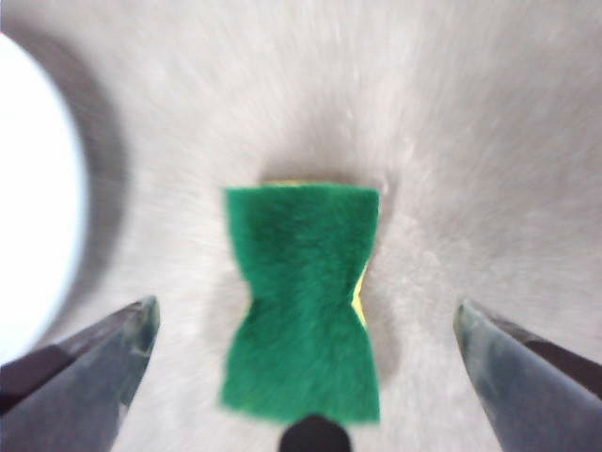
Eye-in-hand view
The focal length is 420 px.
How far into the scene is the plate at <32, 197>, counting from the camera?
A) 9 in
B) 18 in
A)
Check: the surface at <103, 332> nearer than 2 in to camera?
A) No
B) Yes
A)
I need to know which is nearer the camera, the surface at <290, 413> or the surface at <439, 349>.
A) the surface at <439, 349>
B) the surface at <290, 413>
B)
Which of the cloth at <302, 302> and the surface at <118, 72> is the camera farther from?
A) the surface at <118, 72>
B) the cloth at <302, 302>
A)
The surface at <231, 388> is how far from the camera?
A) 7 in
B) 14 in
A)
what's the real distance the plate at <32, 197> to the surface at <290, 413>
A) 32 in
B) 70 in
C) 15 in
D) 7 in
D)
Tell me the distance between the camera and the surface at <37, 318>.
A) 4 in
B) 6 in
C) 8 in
C)
